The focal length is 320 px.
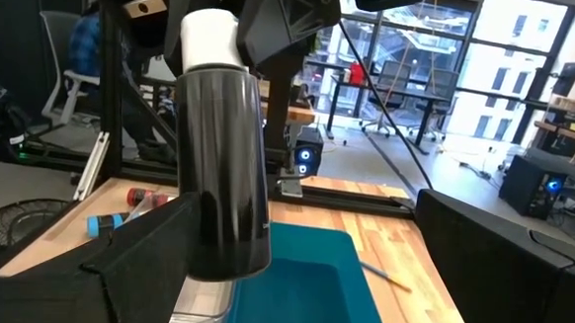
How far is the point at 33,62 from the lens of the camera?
271.4cm

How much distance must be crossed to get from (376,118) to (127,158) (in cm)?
434.1

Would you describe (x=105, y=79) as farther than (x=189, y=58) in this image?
Yes

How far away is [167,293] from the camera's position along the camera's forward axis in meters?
0.083

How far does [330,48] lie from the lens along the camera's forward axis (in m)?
4.373

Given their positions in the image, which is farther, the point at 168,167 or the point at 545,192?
the point at 545,192

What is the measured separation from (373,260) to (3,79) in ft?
10.624

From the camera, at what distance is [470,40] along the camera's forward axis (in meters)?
4.446

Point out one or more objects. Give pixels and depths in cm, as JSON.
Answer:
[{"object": "white cap", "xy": [210, 38], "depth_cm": 11.6}, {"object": "dark paint bottle", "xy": [224, 166], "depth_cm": 10.5}]

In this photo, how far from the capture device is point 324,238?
0.559 m

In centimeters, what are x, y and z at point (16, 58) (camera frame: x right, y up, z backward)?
(-221.8, 83.9, -258.1)

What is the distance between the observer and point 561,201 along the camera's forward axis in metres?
2.993

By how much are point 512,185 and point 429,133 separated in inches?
69.29

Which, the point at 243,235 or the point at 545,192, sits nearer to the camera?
the point at 243,235

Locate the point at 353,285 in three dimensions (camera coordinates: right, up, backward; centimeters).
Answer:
(9.8, -18.6, -48.6)

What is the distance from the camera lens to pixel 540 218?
9.729 ft

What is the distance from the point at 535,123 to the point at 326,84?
2465 millimetres

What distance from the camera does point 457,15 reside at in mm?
4366
